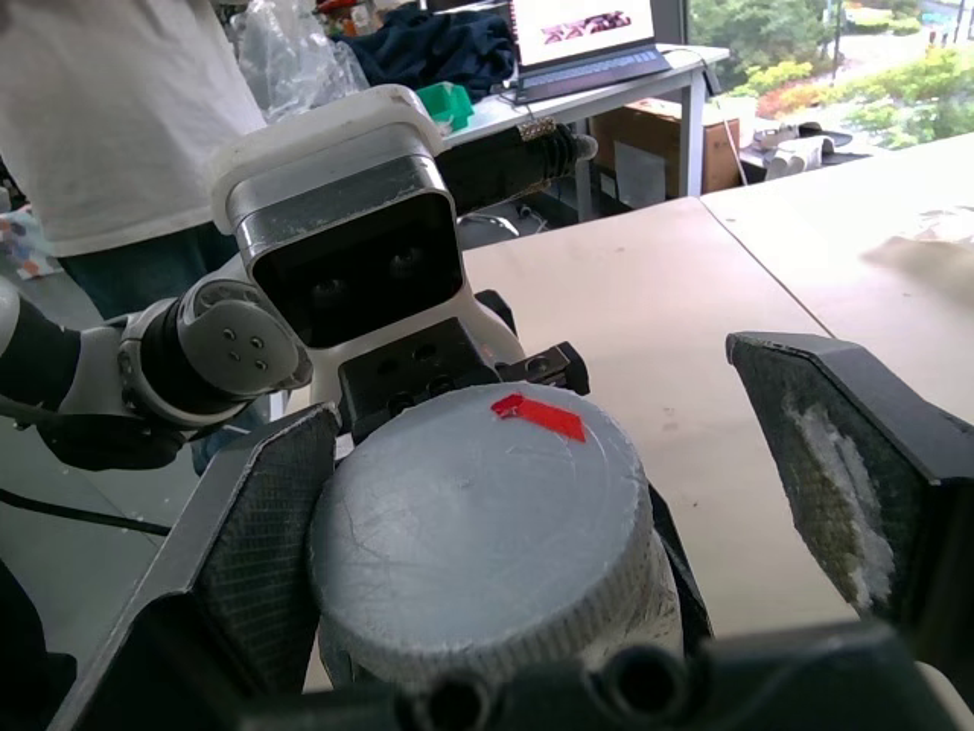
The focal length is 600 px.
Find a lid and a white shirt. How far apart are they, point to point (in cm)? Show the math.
Lid: at (480, 533), depth: about 8.2 cm
White shirt: at (130, 124), depth: about 88.9 cm
Offset across the image: about 65.0 cm
Depth offset = 88.9 - 8.2 = 80.7 cm
Straight-line distance = sqrt(offset across the image^2 + depth offset^2) = sqrt(65.0^2 + 80.7^2) = 103.6 cm
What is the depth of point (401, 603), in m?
0.078
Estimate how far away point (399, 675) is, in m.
0.073
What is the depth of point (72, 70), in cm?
85.6
